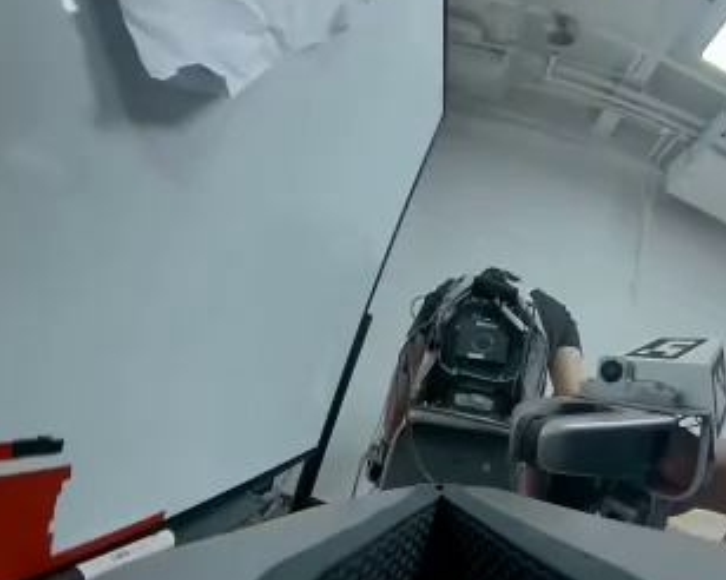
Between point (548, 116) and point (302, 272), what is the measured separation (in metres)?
2.777

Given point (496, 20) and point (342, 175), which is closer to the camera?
point (342, 175)

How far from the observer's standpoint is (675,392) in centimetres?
16.7

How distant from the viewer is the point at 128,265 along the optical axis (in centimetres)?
21.9

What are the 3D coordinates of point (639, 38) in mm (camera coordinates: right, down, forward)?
(1540, -1521, 1439)

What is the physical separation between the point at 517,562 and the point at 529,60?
271.0 cm

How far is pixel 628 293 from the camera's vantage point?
2029 millimetres

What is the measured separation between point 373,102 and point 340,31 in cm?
15.7

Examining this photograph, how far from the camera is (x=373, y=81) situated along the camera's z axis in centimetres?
46.0

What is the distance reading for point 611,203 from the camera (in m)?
2.200

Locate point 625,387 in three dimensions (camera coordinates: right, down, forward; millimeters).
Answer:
(175, 67, 194)

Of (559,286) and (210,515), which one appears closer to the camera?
(210,515)

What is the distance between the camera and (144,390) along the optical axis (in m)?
0.256

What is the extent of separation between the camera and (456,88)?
2.518m

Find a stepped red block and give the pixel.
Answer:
[3, 529]

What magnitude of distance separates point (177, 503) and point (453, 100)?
3004 millimetres

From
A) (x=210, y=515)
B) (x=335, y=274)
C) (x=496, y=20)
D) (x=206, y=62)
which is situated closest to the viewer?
(x=206, y=62)

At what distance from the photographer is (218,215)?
0.287 metres
